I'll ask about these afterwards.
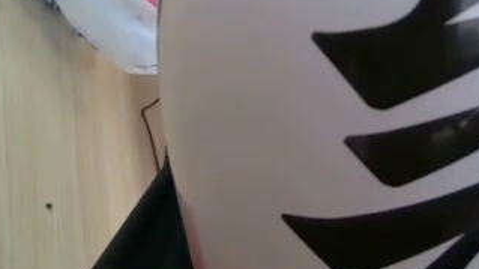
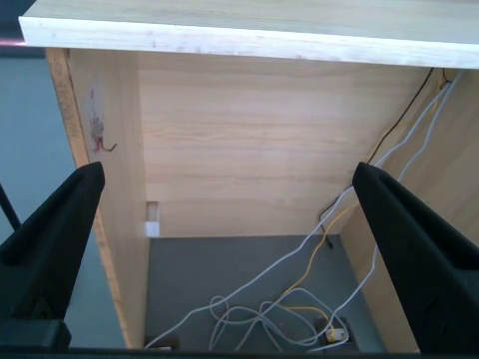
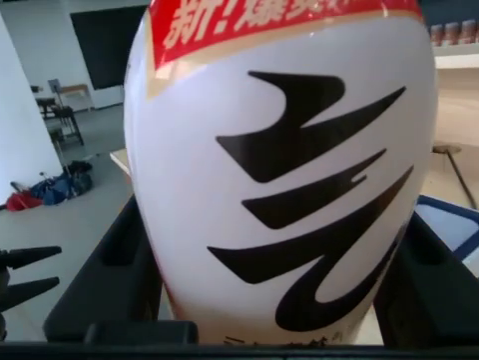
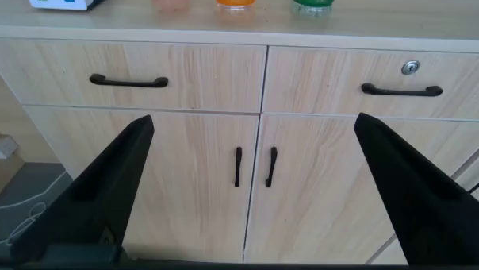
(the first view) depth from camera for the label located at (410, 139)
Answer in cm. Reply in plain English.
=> It's about 5.7 cm away.
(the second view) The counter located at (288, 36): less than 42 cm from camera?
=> Yes.
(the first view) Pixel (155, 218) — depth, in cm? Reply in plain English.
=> Around 9.5 cm.
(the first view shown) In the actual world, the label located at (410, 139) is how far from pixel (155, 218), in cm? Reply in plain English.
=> approx 5.5 cm
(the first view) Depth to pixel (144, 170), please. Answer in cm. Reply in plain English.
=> Somewhere near 43.2 cm.
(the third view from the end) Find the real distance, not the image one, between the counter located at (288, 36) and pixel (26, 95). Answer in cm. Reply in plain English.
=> Approximately 165.1 cm.
